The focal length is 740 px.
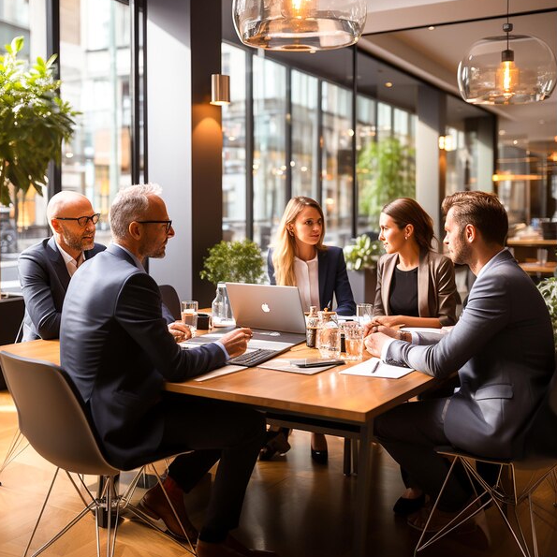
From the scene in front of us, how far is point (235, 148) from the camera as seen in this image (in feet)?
27.5

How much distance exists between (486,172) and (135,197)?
6.27 meters

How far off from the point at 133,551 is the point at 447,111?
7.51m

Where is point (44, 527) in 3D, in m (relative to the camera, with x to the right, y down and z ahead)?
(-1.00, 1.07, 3.20)

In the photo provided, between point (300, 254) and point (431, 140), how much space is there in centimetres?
541

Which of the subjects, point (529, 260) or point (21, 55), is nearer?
point (21, 55)

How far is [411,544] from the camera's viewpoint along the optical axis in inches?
119

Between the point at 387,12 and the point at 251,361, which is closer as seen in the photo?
the point at 251,361

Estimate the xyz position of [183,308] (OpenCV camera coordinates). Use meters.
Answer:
(-0.48, 0.15, 3.72)

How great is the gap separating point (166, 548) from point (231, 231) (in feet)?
18.4

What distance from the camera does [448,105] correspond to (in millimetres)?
9190

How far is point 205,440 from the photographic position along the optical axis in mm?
2728

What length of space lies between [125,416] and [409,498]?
1450 mm

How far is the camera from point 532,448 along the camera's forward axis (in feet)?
8.64

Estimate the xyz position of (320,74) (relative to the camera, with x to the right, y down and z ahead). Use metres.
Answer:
(0.53, -2.57, 9.38)

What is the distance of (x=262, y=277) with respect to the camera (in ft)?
22.3

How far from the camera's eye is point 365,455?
248cm

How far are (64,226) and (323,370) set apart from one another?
187 centimetres

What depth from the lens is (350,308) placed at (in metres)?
4.44

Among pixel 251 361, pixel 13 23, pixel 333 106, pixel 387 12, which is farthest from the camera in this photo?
pixel 333 106

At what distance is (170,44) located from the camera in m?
6.82

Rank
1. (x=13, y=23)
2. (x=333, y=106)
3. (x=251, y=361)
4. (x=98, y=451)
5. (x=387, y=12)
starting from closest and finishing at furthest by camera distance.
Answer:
1. (x=98, y=451)
2. (x=251, y=361)
3. (x=13, y=23)
4. (x=387, y=12)
5. (x=333, y=106)

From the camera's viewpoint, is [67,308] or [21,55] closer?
[67,308]
